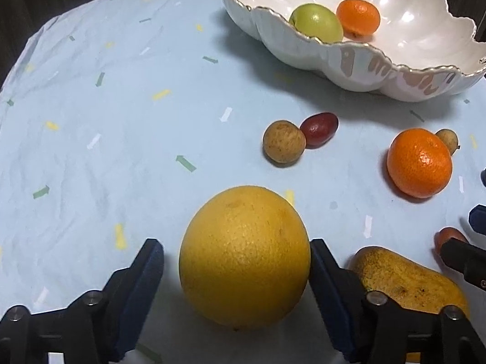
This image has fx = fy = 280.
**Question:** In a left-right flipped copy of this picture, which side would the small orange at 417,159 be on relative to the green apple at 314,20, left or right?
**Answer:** Left.

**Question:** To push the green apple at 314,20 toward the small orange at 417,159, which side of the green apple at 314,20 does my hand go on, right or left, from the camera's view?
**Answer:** Left.

